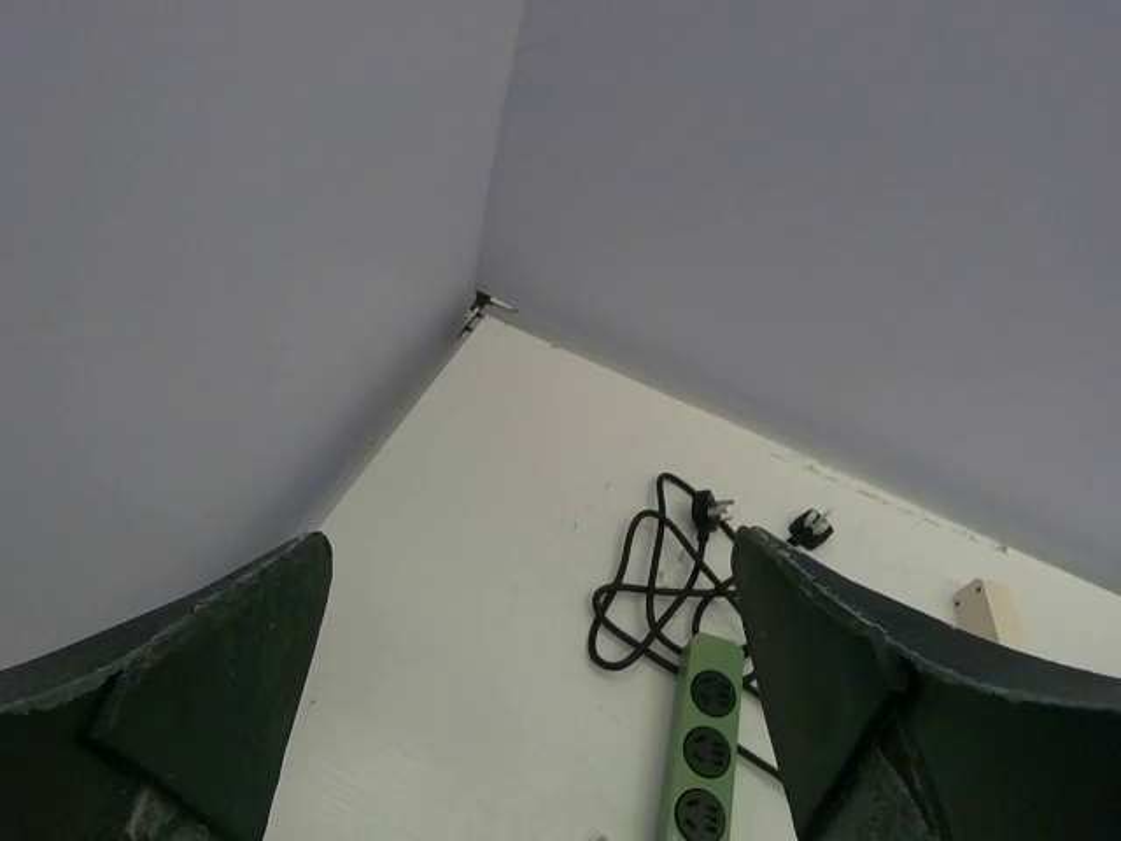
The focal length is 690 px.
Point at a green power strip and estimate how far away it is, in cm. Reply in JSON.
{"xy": [697, 789], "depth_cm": 48.7}
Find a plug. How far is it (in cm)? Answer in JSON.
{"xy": [811, 530], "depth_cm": 69.3}
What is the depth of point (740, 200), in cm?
65.4
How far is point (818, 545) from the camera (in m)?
0.708
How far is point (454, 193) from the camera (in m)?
0.660
